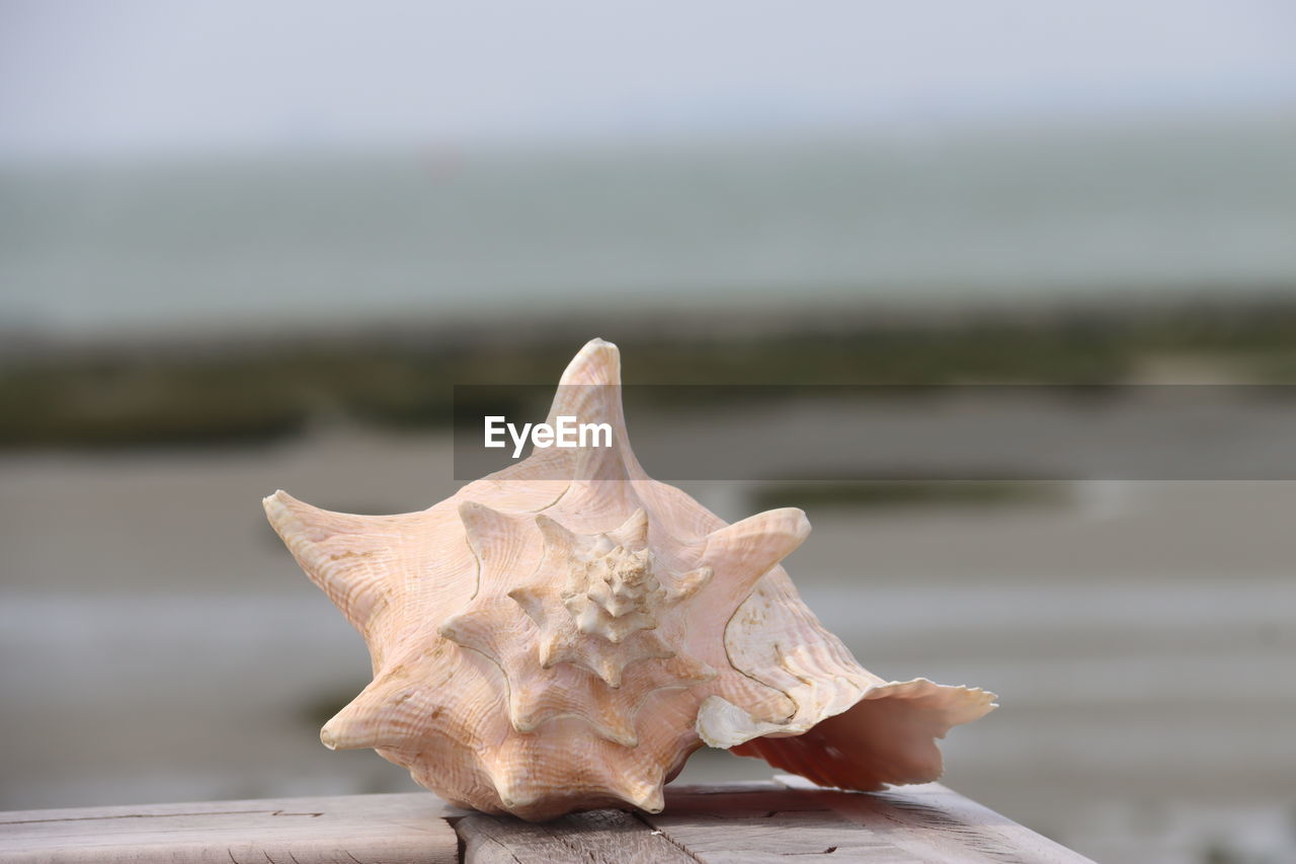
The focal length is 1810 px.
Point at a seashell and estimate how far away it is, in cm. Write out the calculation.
Pixel: (596, 636)
Edges: (275, 527), (990, 708)
Span in pixels = √((990 - 275)² + (708 - 527)²) = 738 px
Actual span ≈ 18.0 cm
Depth = focal length × actual span / span in pixels = 1810 × 18.0 / 738 = 44.1 cm
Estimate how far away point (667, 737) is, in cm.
43.9
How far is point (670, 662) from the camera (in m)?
0.436
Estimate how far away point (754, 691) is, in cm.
44.7
